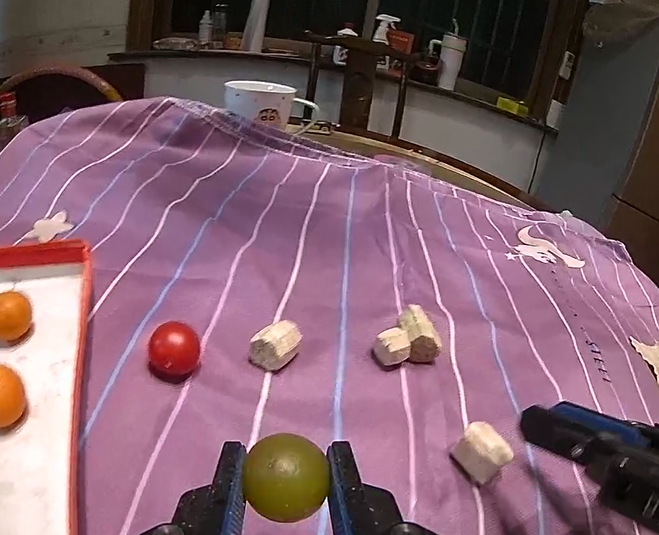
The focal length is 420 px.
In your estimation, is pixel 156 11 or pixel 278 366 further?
pixel 156 11

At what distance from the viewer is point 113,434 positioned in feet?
0.59

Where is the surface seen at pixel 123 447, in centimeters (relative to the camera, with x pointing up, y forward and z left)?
(-8.6, 17.4, 10.1)

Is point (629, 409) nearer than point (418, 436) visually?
No

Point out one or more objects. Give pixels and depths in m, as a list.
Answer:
- red tomato [173,350]: 0.214 m
- purple-clothed worktop [358,241]: 0.409 m
- striped cloth [289,227]: 0.403 m
- green fruit [286,476]: 0.101 m

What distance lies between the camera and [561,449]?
5.96 inches

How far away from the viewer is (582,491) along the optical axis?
0.20 meters

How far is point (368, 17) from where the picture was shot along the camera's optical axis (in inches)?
59.55

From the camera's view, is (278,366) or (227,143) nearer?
(278,366)

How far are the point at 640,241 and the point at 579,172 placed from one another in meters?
0.38

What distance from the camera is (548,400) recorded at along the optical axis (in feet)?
0.89

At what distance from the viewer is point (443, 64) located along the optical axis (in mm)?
1604

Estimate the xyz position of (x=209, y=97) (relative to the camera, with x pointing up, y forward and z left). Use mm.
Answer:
(692, 1531, 452)

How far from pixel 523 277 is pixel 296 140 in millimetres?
363

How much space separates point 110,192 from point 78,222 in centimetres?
4.9

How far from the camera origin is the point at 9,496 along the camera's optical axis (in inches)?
5.16

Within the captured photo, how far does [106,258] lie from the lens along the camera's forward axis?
12.20 inches

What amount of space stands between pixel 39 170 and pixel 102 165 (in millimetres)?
76
